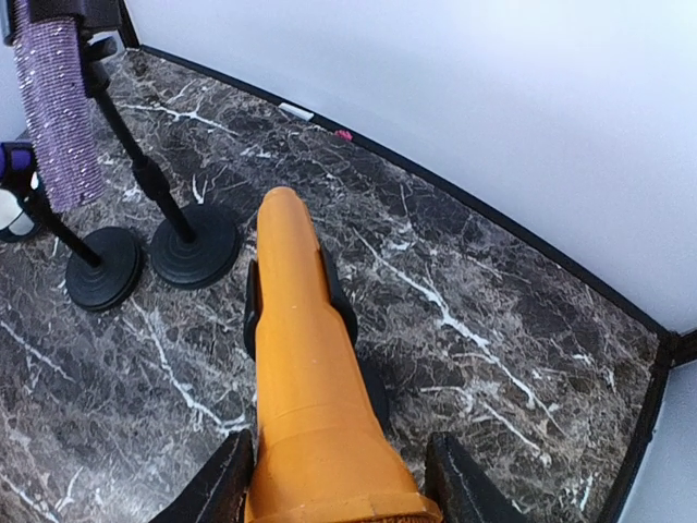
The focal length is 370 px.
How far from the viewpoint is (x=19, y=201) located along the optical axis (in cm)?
25.2

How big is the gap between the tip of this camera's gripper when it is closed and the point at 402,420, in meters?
0.267

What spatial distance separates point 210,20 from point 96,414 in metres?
0.594

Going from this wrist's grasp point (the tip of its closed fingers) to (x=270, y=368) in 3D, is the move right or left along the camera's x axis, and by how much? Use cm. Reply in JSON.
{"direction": "left", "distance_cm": 2.1}

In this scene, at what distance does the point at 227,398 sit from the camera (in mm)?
341

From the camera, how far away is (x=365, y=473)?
2.94 inches

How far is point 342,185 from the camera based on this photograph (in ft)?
1.499

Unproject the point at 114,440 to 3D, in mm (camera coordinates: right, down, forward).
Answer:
(-234, 186, 312)

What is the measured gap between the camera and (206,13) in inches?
19.46

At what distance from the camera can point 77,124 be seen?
0.538 feet

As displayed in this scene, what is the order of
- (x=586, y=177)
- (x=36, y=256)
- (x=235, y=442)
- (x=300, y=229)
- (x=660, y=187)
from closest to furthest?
(x=235, y=442)
(x=300, y=229)
(x=660, y=187)
(x=586, y=177)
(x=36, y=256)

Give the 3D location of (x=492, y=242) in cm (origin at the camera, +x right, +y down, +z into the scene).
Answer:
(18.6, -2.4, 42.4)

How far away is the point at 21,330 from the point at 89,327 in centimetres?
12.3

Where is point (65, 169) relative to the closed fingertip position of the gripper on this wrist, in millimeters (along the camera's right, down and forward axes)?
(-152, -104, 72)

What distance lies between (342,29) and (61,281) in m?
0.475

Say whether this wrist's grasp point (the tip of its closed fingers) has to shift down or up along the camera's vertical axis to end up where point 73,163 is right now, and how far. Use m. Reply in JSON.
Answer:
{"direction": "up", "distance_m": 0.107}

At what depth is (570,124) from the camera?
12.06 inches

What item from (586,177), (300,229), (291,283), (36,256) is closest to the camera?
(291,283)

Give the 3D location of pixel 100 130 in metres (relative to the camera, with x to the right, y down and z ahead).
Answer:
(-0.402, -0.224, 0.518)

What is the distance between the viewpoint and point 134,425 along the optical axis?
0.322 meters

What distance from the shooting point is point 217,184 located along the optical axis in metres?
0.458

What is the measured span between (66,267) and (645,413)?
0.741 m

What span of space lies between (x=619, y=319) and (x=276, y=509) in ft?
1.580

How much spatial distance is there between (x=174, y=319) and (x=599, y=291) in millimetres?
513

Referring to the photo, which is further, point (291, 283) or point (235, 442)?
point (291, 283)

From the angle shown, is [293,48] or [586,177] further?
[293,48]

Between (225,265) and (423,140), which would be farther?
(423,140)
